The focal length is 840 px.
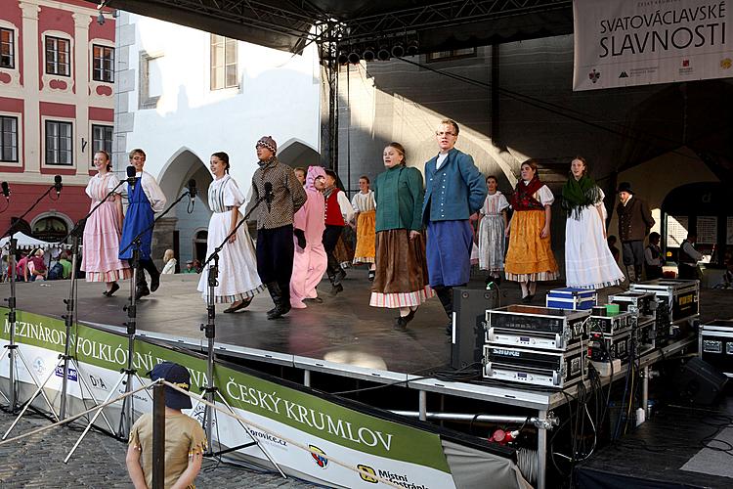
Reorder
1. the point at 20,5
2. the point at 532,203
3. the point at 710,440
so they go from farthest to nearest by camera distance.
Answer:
1. the point at 20,5
2. the point at 532,203
3. the point at 710,440

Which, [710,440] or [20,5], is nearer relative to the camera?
[710,440]

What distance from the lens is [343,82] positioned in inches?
523

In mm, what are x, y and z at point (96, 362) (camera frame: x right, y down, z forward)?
(-2025, 883, 6266)

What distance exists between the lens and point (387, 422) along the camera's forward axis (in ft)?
14.0

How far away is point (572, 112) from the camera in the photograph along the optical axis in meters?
11.2

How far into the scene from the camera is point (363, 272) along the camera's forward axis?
13016 millimetres

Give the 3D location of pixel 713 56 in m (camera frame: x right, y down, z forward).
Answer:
(3.30, -1.79, 7.93)

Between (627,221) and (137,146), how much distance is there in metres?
11.9

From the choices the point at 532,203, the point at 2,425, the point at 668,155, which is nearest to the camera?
the point at 2,425

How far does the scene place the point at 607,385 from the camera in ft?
17.6

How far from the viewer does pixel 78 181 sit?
24.0m

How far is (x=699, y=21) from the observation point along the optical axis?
8000 millimetres

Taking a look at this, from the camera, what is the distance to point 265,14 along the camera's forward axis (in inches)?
437

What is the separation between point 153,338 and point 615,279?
4.46 meters

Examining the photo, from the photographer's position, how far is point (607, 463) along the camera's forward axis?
4.23m

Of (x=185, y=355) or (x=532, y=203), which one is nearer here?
(x=185, y=355)

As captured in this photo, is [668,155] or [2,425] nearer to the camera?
[2,425]

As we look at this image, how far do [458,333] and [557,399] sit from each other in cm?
76

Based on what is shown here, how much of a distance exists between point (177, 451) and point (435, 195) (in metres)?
3.16

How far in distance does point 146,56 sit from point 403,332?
13.8 metres

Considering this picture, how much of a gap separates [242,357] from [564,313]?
233cm

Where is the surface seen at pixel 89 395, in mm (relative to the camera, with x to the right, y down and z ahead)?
(-2118, 1154, 6391)
